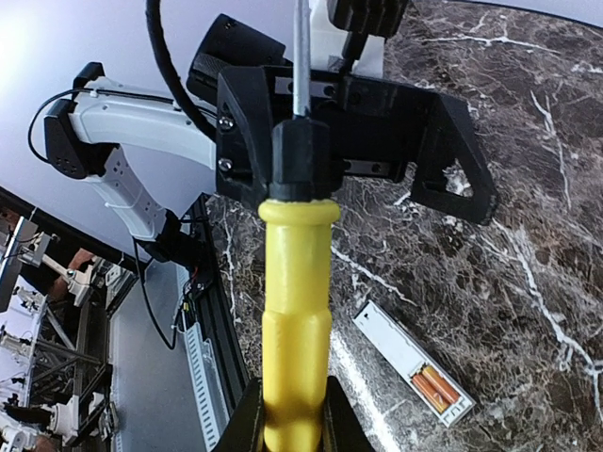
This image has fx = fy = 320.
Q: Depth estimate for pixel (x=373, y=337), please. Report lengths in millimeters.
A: 301
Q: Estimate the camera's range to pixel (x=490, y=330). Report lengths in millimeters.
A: 244
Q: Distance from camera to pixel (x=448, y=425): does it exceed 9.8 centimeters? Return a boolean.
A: True
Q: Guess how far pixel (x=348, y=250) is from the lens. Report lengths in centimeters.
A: 40.3
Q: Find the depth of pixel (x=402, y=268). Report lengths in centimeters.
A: 33.8
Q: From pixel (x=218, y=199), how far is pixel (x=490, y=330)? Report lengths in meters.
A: 0.619
